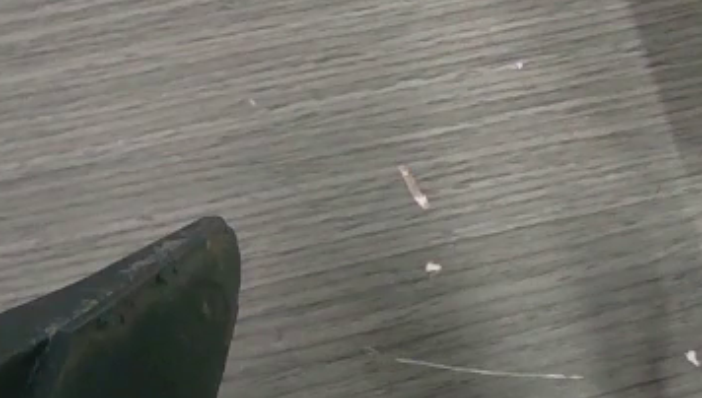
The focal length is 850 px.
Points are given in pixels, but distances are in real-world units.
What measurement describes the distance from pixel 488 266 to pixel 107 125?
0.09 meters

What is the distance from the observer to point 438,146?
18.4 cm

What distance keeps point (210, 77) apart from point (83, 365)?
10.4 centimetres

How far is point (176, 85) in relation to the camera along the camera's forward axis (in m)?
0.20

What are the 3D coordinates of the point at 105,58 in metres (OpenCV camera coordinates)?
(-0.053, -0.032, 0.201)

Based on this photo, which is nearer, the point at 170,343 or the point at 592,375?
the point at 170,343

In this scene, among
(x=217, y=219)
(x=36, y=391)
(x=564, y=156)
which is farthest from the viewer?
(x=564, y=156)

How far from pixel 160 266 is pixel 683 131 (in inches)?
4.47

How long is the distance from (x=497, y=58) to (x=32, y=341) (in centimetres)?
12.0

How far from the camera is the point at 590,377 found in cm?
16.7

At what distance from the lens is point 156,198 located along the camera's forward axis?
190 millimetres

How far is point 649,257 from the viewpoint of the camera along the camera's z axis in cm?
17.1

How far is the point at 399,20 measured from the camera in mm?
194

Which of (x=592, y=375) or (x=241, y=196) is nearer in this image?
(x=592, y=375)

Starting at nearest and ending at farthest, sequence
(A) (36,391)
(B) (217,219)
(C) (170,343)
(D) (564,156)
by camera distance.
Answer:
(A) (36,391) → (C) (170,343) → (B) (217,219) → (D) (564,156)

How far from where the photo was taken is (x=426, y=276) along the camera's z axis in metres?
0.18

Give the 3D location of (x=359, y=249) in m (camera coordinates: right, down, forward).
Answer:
(0.003, 0.010, 0.181)

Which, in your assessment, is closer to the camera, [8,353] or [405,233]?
[8,353]

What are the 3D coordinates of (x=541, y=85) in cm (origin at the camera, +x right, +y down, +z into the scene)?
(4.2, -2.5, 18.5)

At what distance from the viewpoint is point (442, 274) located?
177 millimetres

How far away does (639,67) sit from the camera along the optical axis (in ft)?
0.60

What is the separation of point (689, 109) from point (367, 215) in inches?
2.93

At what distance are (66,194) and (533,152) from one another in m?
0.10
